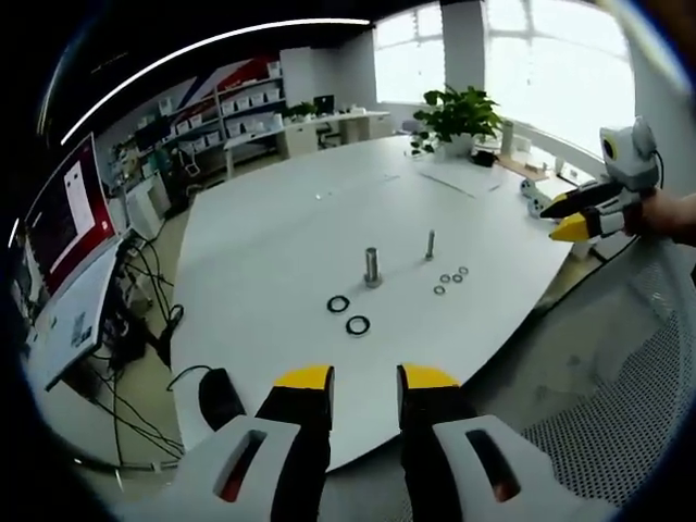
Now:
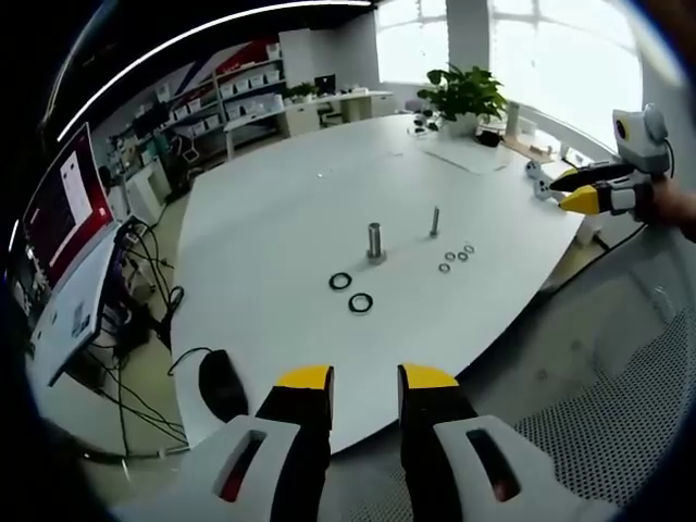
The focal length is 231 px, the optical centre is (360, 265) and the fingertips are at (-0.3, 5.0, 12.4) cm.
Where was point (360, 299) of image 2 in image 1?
[357, 321]
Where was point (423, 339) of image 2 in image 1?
[420, 359]
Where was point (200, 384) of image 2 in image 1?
[200, 401]
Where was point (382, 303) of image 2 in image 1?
[379, 325]
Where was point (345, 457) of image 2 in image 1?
[347, 472]
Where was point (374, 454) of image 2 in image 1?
[376, 469]
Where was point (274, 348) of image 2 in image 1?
[273, 367]
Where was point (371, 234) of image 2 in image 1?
[368, 258]
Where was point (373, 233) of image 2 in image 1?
[370, 257]
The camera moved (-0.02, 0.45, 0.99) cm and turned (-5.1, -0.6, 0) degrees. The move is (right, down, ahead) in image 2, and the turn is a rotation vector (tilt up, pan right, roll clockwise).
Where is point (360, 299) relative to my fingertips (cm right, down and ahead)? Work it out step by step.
Match in image 1: (357, 321)
Lens distortion: small
Without the rotation = (357, 321) rotated by (5.1, 0.6, 0) degrees = (359, 300)
Parallax in x = 359 - 360 = -1 px, too small to triangulate
Depth by eye ≈ 32.8 cm
Right of the camera = (x - centre x) × depth / focal length = (360 - 360) × 32.8 / 231 = 0.0 cm
Down from the camera = (y - centre y) × depth / focal length = (299 - 265) × 32.8 / 231 = 4.8 cm
From the fingertips = (right, down, depth) - fingertips = (0.0, 4.8, 32.8) - (-0.3, 5.0, 12.4) = (0.3, -0.2, 20.4) cm
Between the fingers? no
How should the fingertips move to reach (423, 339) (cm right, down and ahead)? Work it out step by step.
Match in image 1: (420, 359)
Lens distortion: small
Without the rotation = (420, 359) rotated by (5.1, 0.6, 0) degrees = (421, 336)
Parallax in y = 336 - 339 = -3 px, too small to triangulate
Depth by eye ≈ 27.6 cm
Right of the camera ≈ 8.0 cm
Down from the camera ≈ 9.5 cm
From the fingertips = (right, down, depth) - fingertips = (8.0, 9.5, 27.6) - (-0.3, 5.0, 12.4) = (8.3, 4.5, 15.2) cm
Between the fingers? no
